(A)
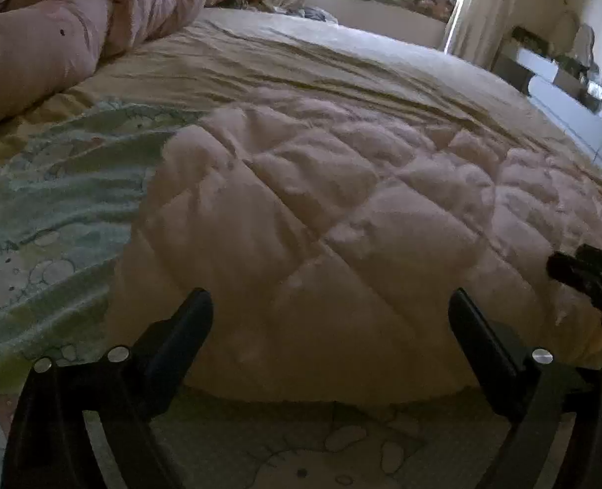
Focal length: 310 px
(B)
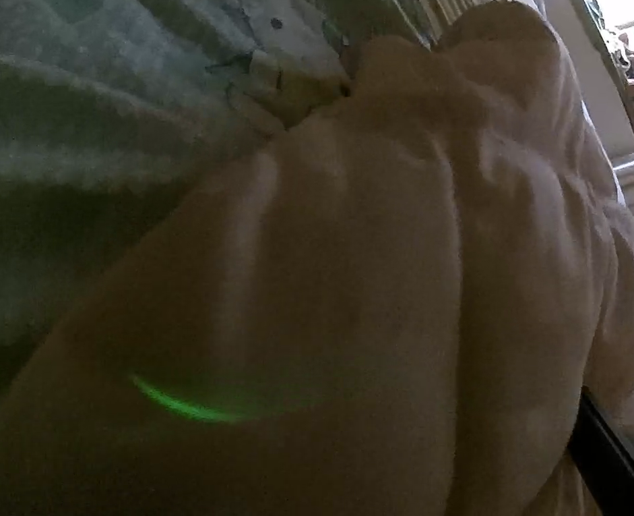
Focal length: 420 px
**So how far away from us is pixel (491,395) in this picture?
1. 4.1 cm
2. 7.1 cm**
2. 7.1 cm

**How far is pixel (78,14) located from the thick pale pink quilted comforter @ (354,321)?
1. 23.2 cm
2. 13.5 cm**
2. 13.5 cm

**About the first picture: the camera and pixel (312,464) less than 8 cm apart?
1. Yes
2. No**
2. No

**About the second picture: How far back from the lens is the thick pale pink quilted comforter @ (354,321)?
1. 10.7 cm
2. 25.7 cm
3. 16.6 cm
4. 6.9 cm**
4. 6.9 cm

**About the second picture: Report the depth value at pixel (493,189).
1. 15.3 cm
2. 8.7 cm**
2. 8.7 cm

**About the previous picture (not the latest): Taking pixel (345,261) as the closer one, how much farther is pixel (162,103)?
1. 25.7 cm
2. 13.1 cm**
1. 25.7 cm

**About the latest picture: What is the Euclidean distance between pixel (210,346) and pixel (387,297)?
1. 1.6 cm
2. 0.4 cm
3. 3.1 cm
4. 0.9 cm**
3. 3.1 cm

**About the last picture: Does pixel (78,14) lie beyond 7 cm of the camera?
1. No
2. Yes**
2. Yes

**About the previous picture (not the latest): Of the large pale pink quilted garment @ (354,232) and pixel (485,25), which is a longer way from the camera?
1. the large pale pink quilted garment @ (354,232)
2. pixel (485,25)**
2. pixel (485,25)

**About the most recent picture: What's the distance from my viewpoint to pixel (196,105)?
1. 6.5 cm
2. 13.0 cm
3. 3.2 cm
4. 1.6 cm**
2. 13.0 cm

